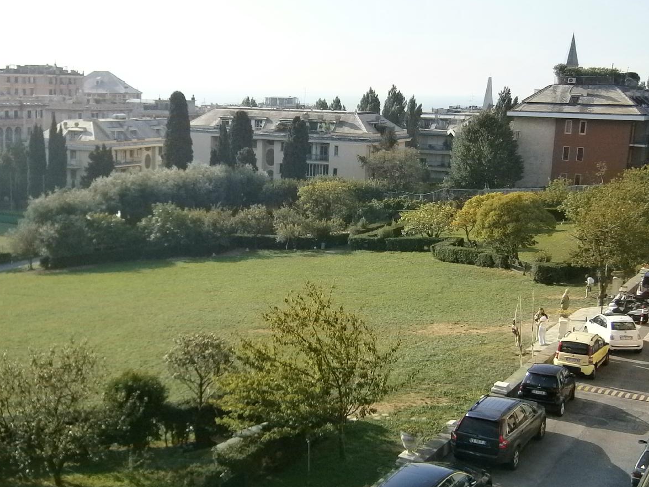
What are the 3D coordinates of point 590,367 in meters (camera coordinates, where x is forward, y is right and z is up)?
(23.96, 6.94, -3.27)

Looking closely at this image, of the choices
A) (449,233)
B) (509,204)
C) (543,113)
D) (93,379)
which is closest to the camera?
(93,379)

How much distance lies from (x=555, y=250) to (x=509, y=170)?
19405 mm

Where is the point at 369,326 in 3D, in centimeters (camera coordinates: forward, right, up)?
(3302, 164, -305)

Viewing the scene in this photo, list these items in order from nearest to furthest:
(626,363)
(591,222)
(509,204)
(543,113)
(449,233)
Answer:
(626,363) < (591,222) < (509,204) < (449,233) < (543,113)

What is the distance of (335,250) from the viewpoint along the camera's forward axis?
5653 cm

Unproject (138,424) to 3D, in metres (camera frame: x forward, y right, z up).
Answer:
(20.43, -4.36, -4.23)

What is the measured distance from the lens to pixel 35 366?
17957 mm

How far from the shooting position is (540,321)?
95.1ft

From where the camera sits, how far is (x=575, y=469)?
17.9 metres

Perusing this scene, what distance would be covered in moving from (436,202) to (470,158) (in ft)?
37.1

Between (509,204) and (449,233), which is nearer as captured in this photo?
(509,204)

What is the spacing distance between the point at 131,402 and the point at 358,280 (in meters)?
25.3

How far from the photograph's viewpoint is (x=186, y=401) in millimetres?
21601

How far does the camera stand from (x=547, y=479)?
1729cm

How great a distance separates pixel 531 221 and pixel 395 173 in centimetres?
2870

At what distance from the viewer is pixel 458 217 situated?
46811mm

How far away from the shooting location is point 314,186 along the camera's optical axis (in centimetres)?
6281

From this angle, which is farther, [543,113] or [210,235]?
[543,113]

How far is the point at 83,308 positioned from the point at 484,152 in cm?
3710

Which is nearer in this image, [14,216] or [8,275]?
[8,275]

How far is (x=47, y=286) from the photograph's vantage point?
4535 cm

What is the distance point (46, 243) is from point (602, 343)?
35.5m
